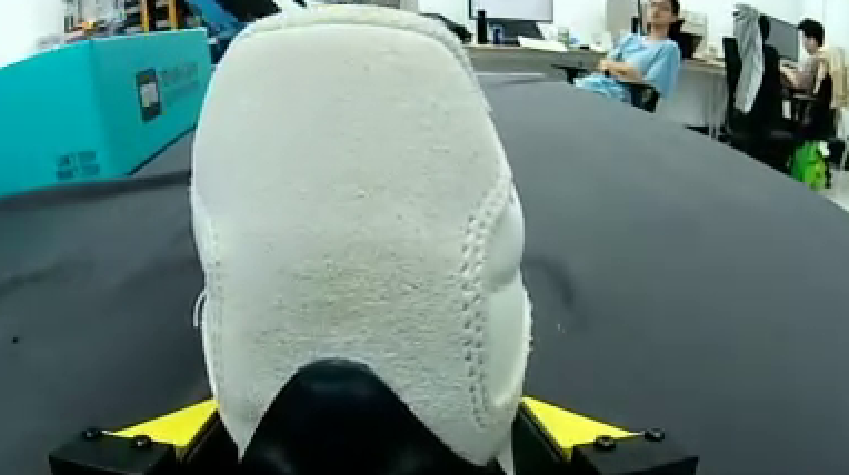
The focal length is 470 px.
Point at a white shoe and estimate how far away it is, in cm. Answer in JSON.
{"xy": [358, 216], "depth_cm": 7.2}
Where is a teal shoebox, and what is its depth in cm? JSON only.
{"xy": [81, 112], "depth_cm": 35.9}
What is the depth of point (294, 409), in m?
0.070
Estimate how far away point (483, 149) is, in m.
0.074
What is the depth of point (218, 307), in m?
0.076
